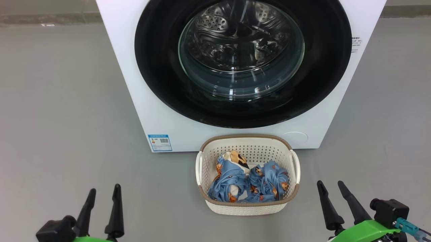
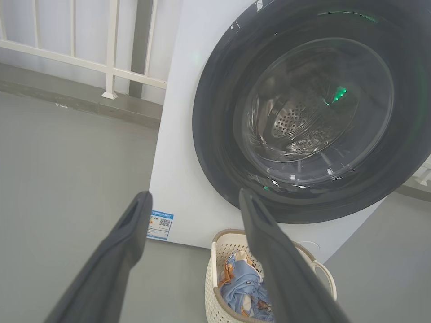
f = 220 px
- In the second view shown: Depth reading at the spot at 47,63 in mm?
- 1111mm.
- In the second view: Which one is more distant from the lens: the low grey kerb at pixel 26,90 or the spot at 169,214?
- The low grey kerb at pixel 26,90.
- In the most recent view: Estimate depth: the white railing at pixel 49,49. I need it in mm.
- 1033mm.
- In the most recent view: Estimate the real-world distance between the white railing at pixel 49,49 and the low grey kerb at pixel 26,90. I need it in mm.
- 235mm.
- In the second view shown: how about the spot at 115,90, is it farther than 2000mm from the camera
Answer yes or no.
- No.
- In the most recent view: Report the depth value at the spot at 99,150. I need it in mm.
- 910mm.
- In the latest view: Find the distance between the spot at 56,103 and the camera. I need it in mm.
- 1100mm.
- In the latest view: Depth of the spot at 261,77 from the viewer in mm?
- 408mm.
